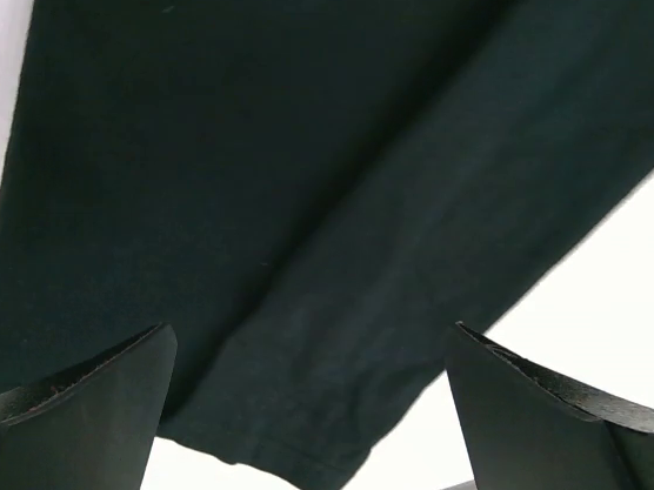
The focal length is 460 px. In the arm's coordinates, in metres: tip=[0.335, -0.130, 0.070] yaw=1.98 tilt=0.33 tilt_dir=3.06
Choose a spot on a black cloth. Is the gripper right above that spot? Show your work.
Black cloth: at (307, 179)
Going straight down, the gripper lands at: (281, 257)
Offset right in the image ≈ 0.010 m
Offset up in the image ≈ 0.034 m
Image right, in the arm's axes = (cos(yaw), sin(yaw)) = (cos(1.98), sin(1.98)) = (-0.398, 0.917)
Image up, in the arm's axes = (-sin(yaw), cos(yaw)) = (-0.917, -0.398)
Move = offset right · image right + offset up · image up = 0.010 · (-0.398, 0.917) + 0.034 · (-0.917, -0.398) = (-0.035, -0.004) m
New position = tip + move = (0.335, -0.130) + (-0.035, -0.004) = (0.300, -0.134) m
Length of the move = √((-0.035)² + (-0.004)²) = 0.035 m
Lined up (within 0.02 m)? 0.035 ≥ 0.02, so no
